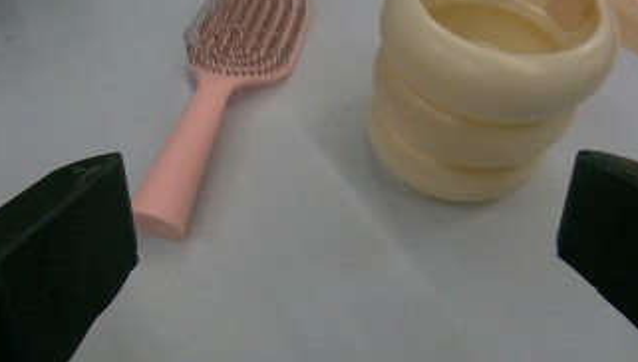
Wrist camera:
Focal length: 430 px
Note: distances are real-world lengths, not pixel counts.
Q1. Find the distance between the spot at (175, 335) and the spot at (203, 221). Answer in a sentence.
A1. I'd say 6.0 cm.

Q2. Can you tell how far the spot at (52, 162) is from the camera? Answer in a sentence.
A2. It's roughly 25.4 cm from the lens.

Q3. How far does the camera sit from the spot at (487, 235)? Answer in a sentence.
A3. That's 23.3 cm.

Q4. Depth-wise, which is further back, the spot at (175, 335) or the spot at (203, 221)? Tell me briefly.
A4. The spot at (203, 221), I'd say.

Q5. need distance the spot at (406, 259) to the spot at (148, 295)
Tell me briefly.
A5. Somewhere around 13.1 cm.

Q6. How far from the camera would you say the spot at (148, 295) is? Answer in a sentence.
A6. That's 21.2 cm.

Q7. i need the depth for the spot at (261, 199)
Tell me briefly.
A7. 24.3 cm or so.

